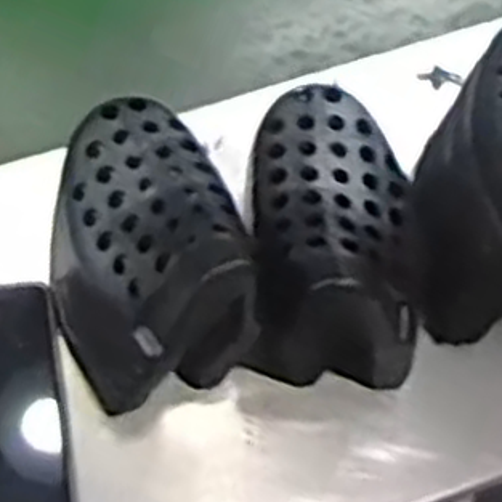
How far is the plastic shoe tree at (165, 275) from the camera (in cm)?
51.0
